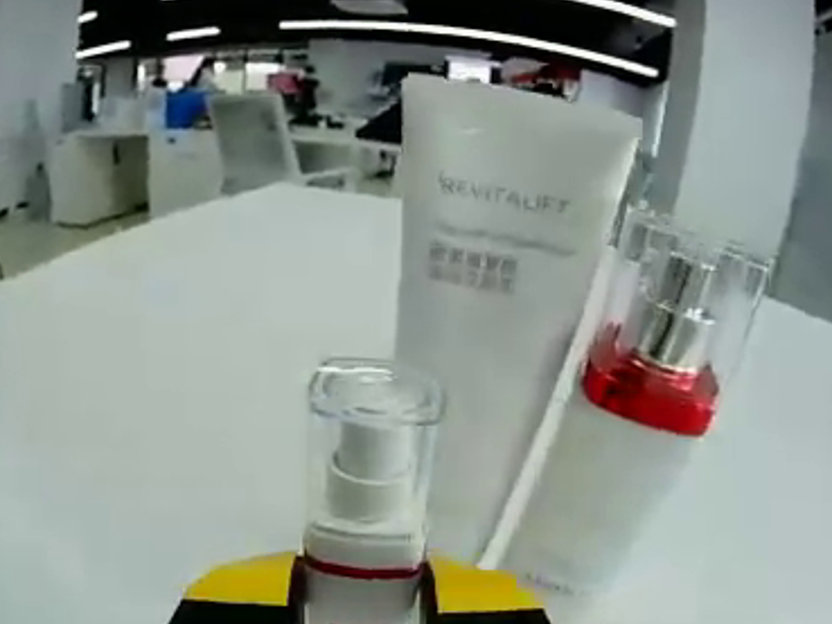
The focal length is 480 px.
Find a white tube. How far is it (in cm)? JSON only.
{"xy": [512, 176], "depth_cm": 10.5}
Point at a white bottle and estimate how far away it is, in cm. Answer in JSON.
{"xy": [373, 408], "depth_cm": 9.6}
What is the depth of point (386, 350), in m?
0.37
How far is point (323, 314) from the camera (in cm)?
41.8
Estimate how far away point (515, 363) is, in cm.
11.8
